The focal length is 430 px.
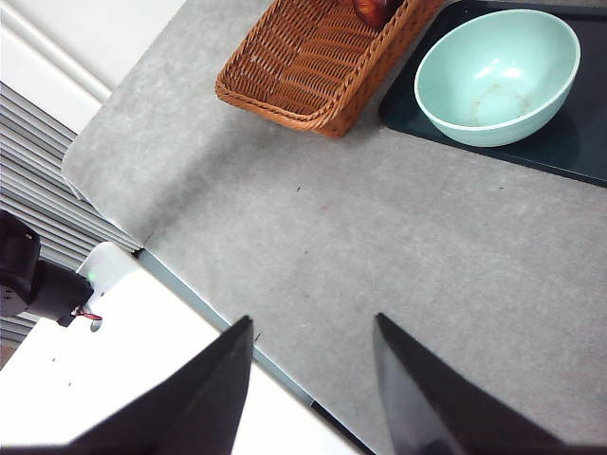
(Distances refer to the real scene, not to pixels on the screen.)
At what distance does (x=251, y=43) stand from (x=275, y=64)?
0.129 feet

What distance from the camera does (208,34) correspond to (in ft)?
2.242

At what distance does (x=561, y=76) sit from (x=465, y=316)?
0.656 feet

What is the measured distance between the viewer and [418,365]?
9.1 cm

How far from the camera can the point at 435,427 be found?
0.076m

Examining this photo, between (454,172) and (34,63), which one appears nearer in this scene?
(454,172)

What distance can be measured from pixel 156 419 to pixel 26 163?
151.6 centimetres

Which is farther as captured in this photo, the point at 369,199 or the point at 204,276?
the point at 204,276

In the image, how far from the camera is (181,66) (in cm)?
67.9

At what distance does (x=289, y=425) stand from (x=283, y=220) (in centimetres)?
19.3

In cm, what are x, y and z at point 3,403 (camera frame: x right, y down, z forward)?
(-37.8, 21.8, 52.2)

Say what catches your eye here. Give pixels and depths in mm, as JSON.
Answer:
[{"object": "worktop", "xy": [398, 256], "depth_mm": 365}]

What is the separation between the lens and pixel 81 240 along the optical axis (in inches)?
62.09

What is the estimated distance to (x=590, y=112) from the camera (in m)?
0.340

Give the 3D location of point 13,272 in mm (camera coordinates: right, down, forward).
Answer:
(-306, 48, 441)

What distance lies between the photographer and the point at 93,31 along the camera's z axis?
3.892ft

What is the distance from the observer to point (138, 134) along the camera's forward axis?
65.2 cm

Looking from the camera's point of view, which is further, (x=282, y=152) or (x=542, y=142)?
(x=282, y=152)
